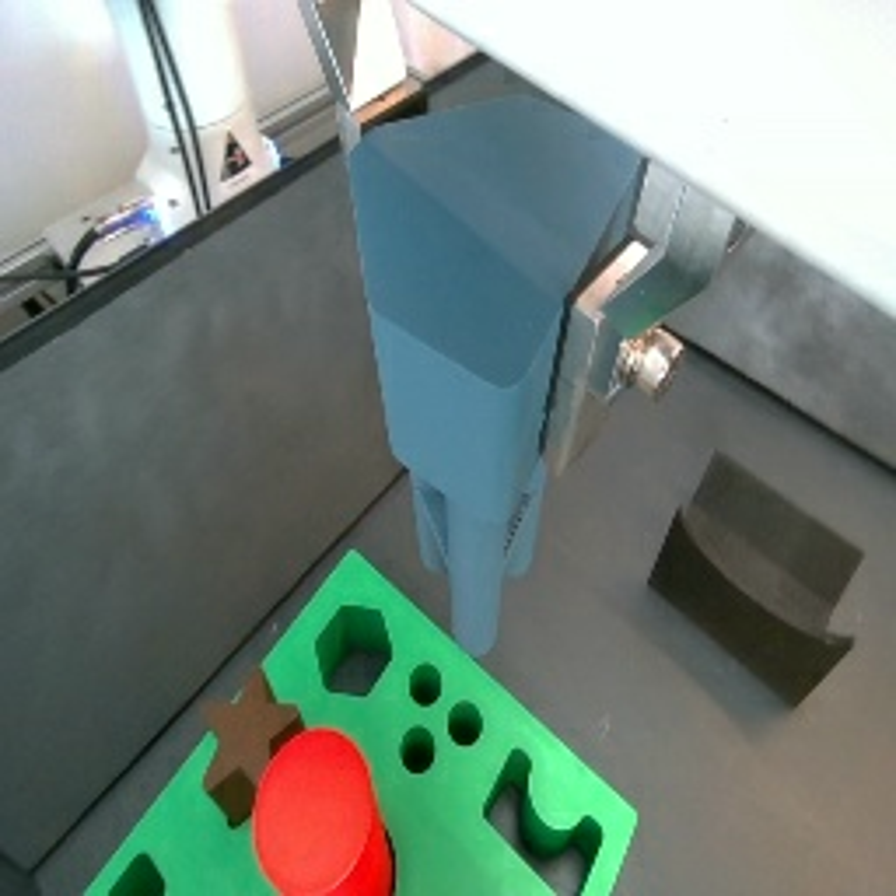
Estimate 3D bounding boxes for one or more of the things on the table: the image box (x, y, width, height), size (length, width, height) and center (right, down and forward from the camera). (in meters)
- dark brown curved block: [651, 455, 210, 249], [0.119, 0.110, 0.065], [0.241, 0.065, 0.425] m

